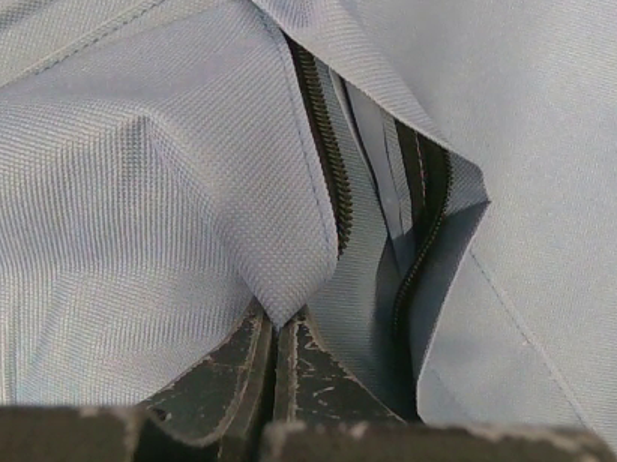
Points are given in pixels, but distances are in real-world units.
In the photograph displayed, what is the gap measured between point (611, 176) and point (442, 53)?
0.081m

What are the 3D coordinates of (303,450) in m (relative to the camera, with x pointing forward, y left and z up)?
(0.032, 0.000, -0.012)

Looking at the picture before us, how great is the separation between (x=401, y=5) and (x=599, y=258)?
0.120 m

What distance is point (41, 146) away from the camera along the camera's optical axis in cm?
15.4

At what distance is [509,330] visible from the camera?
8.54 inches

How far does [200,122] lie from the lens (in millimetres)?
159

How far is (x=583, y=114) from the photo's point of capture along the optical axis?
215 mm

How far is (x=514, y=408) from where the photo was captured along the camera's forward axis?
0.219 m

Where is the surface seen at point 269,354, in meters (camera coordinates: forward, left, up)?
(0.105, 0.007, -0.022)

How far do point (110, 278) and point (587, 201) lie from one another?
0.559 feet

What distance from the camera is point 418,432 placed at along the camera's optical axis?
0.033 m

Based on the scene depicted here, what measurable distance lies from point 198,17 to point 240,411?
13.3 centimetres

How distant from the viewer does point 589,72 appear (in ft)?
0.702

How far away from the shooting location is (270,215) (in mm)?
159

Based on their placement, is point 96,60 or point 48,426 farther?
point 96,60

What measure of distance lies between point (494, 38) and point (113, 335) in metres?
0.160

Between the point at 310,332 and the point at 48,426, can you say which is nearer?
the point at 48,426

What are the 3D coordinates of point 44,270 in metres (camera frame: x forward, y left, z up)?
(0.163, 0.074, -0.011)

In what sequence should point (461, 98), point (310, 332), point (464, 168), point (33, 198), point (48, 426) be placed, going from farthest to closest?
point (461, 98) > point (464, 168) > point (33, 198) > point (310, 332) > point (48, 426)

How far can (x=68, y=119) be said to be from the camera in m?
0.155

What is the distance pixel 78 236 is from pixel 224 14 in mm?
77

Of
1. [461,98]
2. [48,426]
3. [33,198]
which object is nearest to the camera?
[48,426]

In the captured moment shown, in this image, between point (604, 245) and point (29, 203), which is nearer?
point (29, 203)
